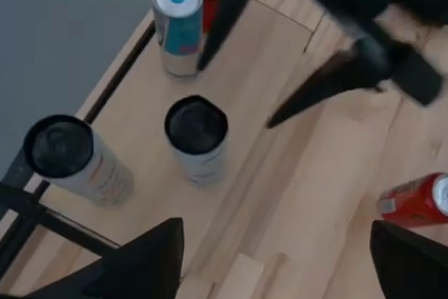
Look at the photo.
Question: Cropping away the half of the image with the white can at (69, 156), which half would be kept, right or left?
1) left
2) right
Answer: 2) right

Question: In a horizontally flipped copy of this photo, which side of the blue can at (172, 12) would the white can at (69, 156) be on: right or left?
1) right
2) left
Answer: 1) right

